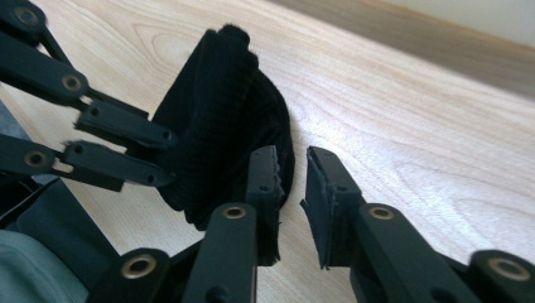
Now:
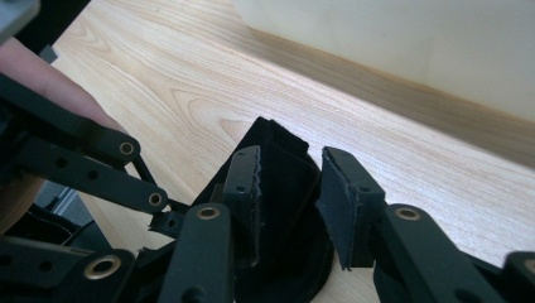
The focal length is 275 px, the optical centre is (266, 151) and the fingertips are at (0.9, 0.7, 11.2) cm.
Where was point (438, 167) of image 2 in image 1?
[414, 93]
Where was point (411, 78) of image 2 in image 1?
[392, 1]
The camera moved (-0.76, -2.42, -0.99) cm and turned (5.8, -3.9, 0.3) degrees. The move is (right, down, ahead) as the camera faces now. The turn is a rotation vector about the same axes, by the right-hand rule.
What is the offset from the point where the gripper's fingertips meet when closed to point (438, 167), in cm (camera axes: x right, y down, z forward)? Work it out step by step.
In image 1: (414, 93)
Lens distortion: small
Without the rotation = (414, 93) rotated by (-5.8, 3.9, -0.3) degrees = (436, 119)
Parallax in y = 119 − 167 = -48 px
Pixels from centre = 119 − 151 = -32 px
Depth = (focal length × move down − pixels from centre × move ahead) / parallax = (275 × (-2.42) − (-32) × (-0.99)) / (-48) = (-665.5 − 31.68) / (-48) = -697.18 / (-48) = 14.5 cm
Right of the camera = (x − centre x) × depth / focal length = (438 − 266) × 14.5 / 275 = 9.1 cm
Down from the camera = (y − centre y) × depth / focal length = (167 − 151) × 14.5 / 275 = 0.8 cm
Offset = (right, down, depth) − fingertips = (9.1, 0.8, 14.5) − (0.9, 0.7, 11.2) = (8.2, 0.1, 3.3) cm
Between the fingers? no
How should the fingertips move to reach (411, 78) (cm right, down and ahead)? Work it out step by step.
In image 1: (392, 1)
Lens distortion: small
Without the rotation = (392, 1) rotated by (-5.8, 3.9, -0.3) degrees = (408, 30)
Parallax in y = 30 − 78 = -48 px
Pixels from centre = 30 − 151 = -121 px
Depth = (focal length × move down − pixels from centre × move ahead) / parallax = (275 × (-2.42) − (-121) × (-0.99)) / (-48) = (-665.5 − 119.79) / (-48) = -785.29 / (-48) = 16.4 cm
Right of the camera = (x − centre x) × depth / focal length = (411 − 266) × 16.4 / 275 = 8.6 cm
Down from the camera = (y − centre y) × depth / focal length = (78 − 151) × 16.4 / 275 = -4.4 cm
Offset = (right, down, depth) − fingertips = (8.6, -4.4, 16.4) − (0.9, 0.7, 11.2) = (7.7, -5.1, 5.2) cm
Between the fingers? no
